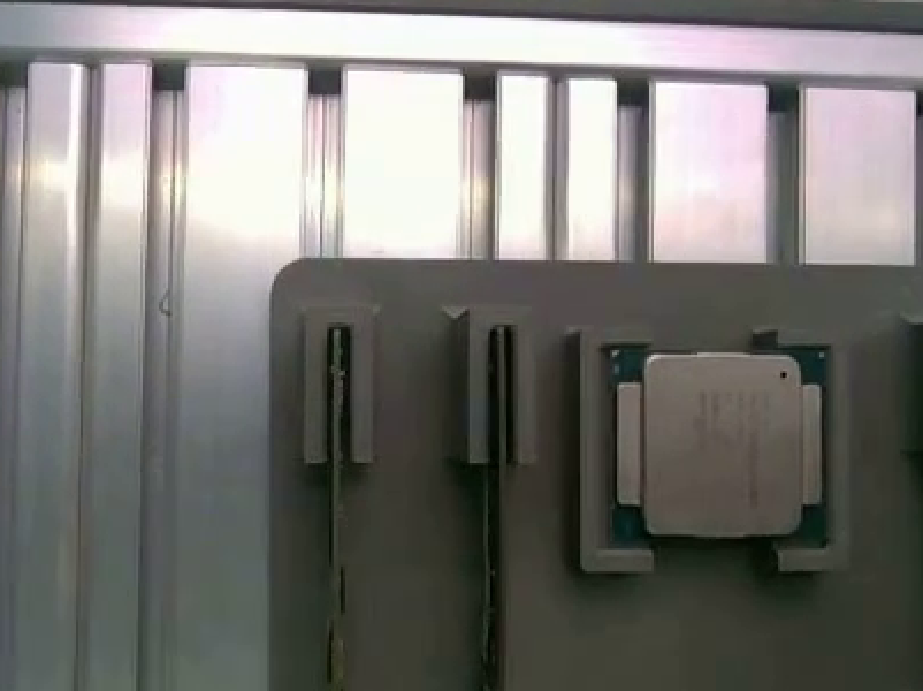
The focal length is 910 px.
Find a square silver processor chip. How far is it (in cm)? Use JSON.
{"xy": [723, 411], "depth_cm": 21.1}
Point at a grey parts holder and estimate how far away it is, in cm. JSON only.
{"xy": [712, 685], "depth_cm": 22.3}
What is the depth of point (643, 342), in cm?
21.3
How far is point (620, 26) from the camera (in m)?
0.235
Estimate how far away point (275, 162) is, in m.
0.230
